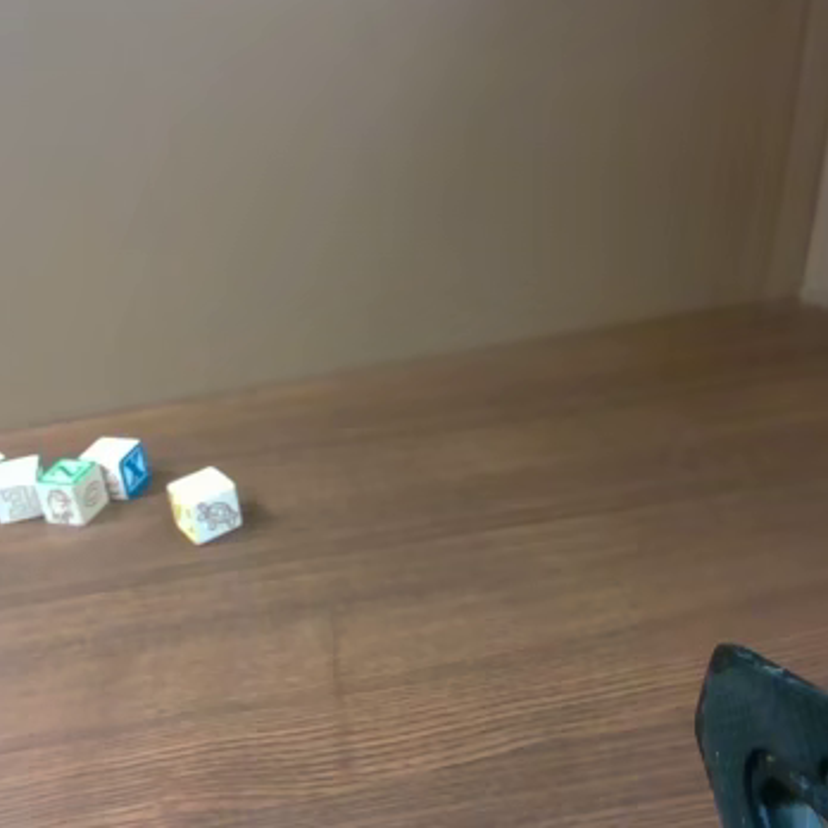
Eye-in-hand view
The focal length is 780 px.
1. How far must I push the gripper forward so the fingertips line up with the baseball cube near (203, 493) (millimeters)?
307 mm
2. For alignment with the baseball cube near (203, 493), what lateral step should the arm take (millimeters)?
left by 72 mm
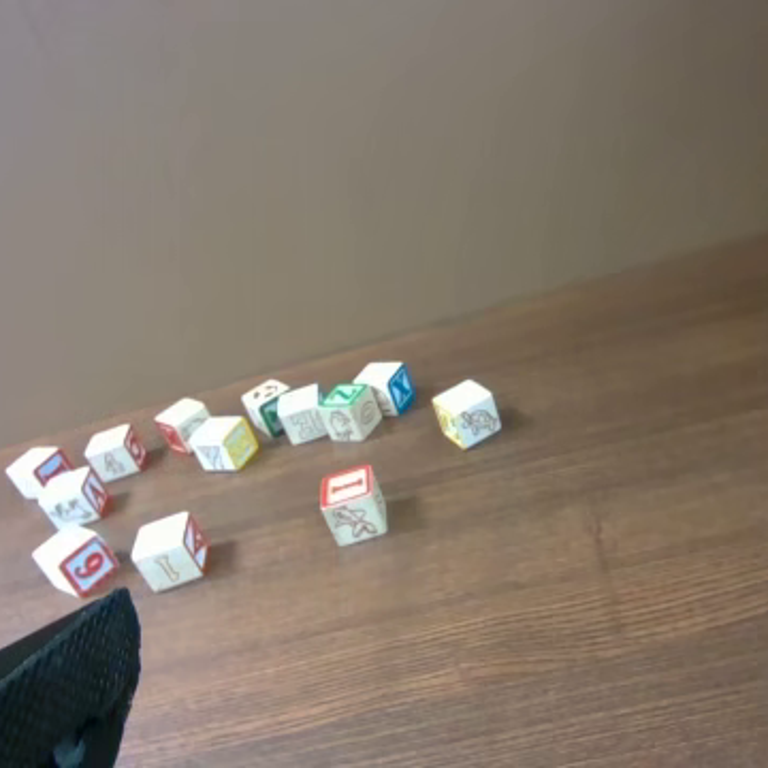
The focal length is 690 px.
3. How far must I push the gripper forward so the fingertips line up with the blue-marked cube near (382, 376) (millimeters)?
391 mm
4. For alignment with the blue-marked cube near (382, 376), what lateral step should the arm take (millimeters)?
left by 72 mm
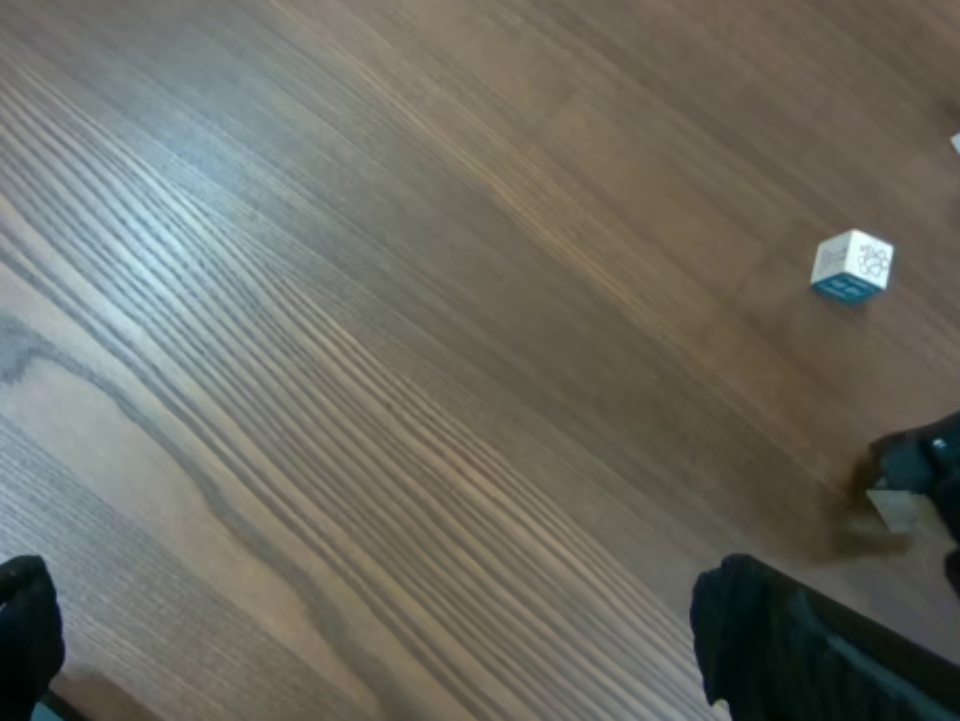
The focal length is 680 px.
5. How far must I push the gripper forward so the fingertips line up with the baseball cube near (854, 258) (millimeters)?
329 mm
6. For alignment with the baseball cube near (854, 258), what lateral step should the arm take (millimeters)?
right by 287 mm
